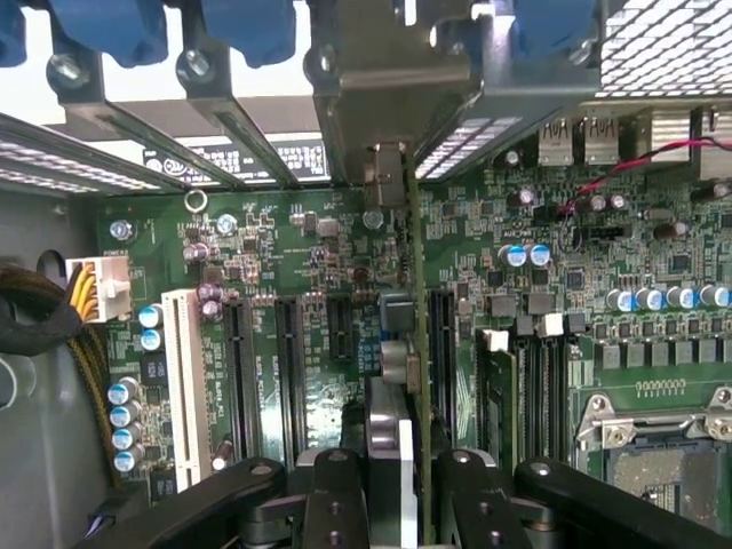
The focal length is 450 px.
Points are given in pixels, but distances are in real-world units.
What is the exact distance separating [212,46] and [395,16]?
0.029 meters

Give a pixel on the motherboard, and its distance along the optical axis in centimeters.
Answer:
(287, 240), 18.1 centimeters

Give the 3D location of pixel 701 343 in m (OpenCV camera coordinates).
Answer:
(0.143, 0.027, 0.189)

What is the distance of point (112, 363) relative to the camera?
0.594 ft

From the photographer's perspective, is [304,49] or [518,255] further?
[518,255]

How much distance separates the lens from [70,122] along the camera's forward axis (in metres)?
0.085

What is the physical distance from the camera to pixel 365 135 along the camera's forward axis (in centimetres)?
10.7

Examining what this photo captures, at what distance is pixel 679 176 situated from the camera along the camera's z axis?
17.0cm

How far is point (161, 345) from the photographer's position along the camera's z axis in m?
0.178

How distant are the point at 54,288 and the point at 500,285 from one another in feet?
0.536

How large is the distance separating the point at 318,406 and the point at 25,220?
0.125 metres

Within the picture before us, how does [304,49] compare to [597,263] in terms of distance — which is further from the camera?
[597,263]

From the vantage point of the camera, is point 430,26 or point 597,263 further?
point 597,263

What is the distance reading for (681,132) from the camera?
157 mm

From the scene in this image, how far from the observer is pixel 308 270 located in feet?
0.599

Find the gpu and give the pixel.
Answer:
(414,342)

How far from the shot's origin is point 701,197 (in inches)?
7.25

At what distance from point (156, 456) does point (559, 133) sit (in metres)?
0.204

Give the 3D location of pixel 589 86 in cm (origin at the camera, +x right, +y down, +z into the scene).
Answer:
(3.7, -3.2, 7.4)
